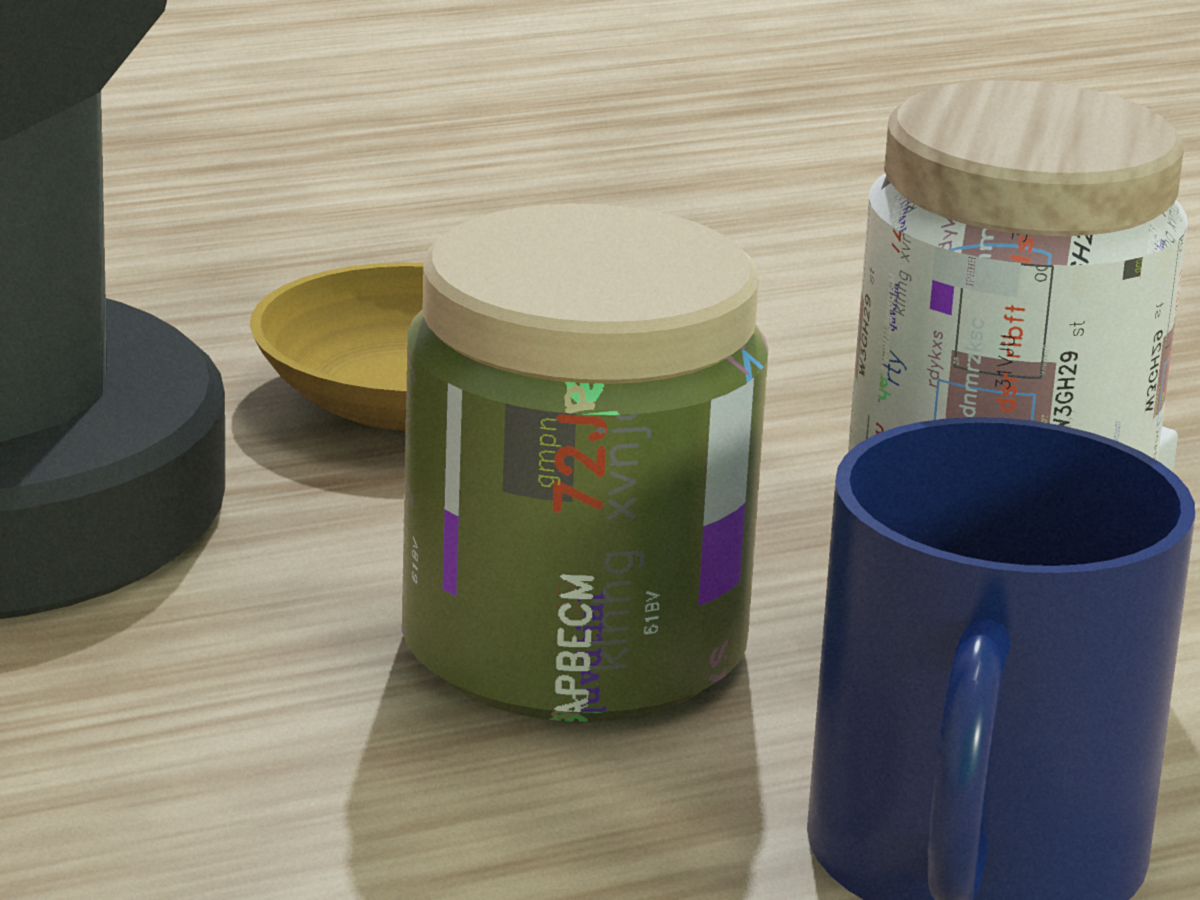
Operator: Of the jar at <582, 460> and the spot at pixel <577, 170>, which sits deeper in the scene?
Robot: the spot at pixel <577, 170>
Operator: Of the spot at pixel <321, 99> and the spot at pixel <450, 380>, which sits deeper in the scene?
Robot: the spot at pixel <321, 99>
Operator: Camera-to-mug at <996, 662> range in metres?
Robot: 0.642 metres
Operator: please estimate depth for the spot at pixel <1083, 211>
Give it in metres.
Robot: 0.725 metres
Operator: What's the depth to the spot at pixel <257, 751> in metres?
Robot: 0.742 metres
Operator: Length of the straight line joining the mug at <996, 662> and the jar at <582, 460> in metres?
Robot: 0.124 metres
